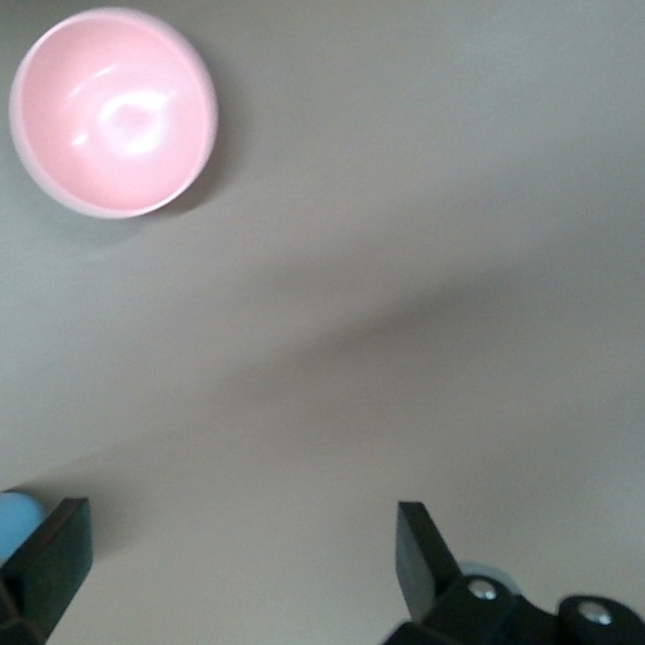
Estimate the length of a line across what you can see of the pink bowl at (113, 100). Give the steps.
True span ~ 14.1 cm
Opposite edges: (39, 39), (185, 185)
Span in pixels = sqrt((185 - 39)**2 + (185 - 39)**2) = 206 px
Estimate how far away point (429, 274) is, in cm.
45.0
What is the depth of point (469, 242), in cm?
44.7
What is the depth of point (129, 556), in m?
0.48
